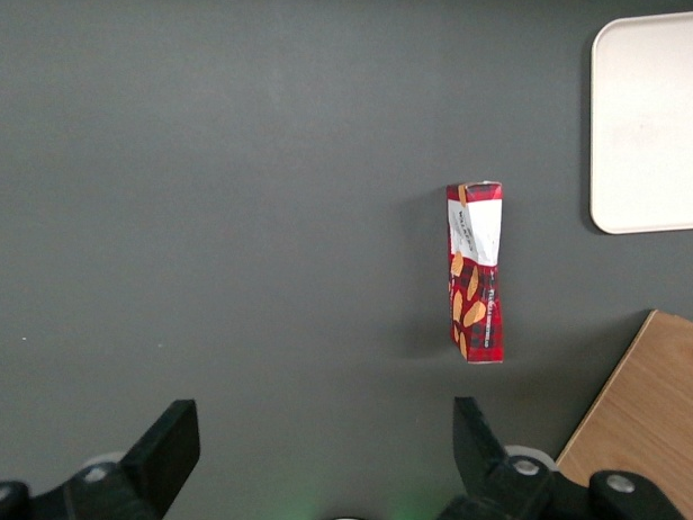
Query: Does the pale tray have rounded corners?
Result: Yes, the pale tray has rounded corners.
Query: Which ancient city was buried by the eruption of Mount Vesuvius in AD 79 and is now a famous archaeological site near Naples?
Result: The city was Pompeii.
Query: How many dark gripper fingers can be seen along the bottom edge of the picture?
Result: There are two dark gripper fingers.
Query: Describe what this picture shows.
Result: A red and white snack box lies on a grey surface, with a pale tray at the upper right, a wooden item at the lower right and black gripper fingers at the bottom.
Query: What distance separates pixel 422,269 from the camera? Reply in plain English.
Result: About 60.1 centimeters from the camera.
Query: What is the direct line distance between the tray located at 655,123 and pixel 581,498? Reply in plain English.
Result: Looks like 62.1 centimeters.
